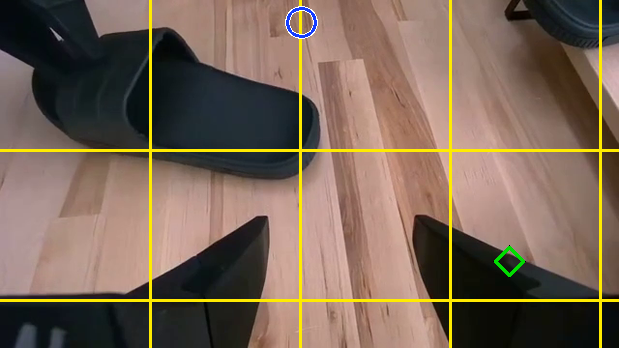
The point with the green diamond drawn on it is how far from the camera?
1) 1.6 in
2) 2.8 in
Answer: 2)
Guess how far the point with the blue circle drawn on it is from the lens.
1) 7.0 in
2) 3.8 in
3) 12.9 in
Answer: 3)
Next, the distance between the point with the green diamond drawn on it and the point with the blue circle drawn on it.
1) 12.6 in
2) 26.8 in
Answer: 1)
